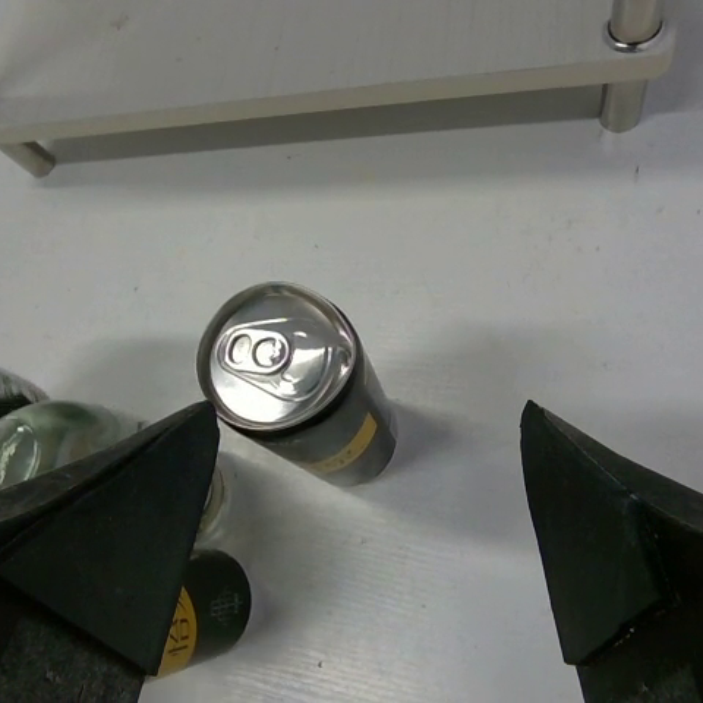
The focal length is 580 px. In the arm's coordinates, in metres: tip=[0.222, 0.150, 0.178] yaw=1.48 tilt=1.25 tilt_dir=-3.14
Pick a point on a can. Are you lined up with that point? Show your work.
Can: at (284, 372)
Spot straight below the gripper: (473, 496)
Gap right in the image: about -0.038 m
Gap up in the image: about 0.025 m
Image right, in the arm's axes = (cos(yaw), sin(yaw)) = (cos(1.48), sin(1.48)) = (0.091, 0.996)
Image up, in the arm's axes = (-sin(yaw), cos(yaw)) = (-0.996, 0.091)
Move = gap right * image right + gap up * image up = -0.038 * (0.091, 0.996) + 0.025 * (-0.996, 0.091) = (-0.028, -0.036) m
Goal = tip + move = (0.222, 0.150) + (-0.028, -0.036) = (0.194, 0.114) m
Distance to move = sqrt((-0.028)^2 + (-0.036)^2) = 0.046 m
Lined up (within 0.02 m)? 0.046 >= 0.02, so no
